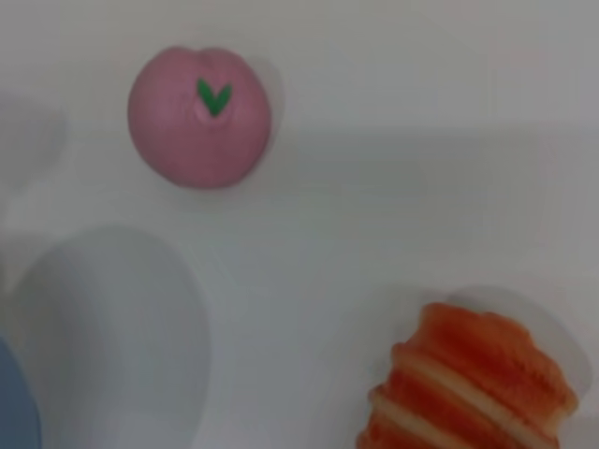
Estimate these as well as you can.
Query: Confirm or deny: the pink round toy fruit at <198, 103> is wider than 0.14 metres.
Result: No
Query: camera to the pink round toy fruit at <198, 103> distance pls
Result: 24.2 centimetres
